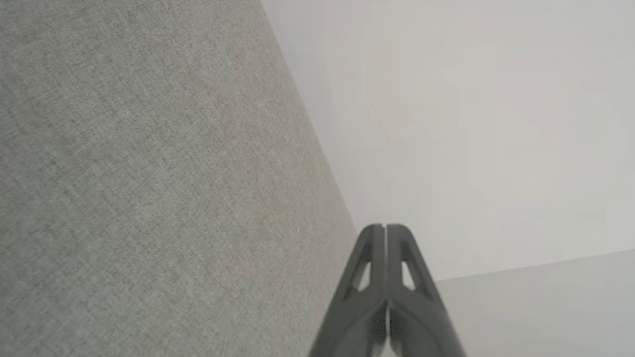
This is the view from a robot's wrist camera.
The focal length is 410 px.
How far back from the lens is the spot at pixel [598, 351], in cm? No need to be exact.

That's 85 cm.

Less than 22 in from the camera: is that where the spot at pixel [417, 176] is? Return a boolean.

False

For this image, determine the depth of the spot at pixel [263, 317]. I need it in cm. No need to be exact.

About 28 cm.

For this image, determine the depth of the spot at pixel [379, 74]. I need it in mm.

631 mm.

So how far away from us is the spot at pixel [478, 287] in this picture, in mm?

The camera is 823 mm from the spot at pixel [478, 287].

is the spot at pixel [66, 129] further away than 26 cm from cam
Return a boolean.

False

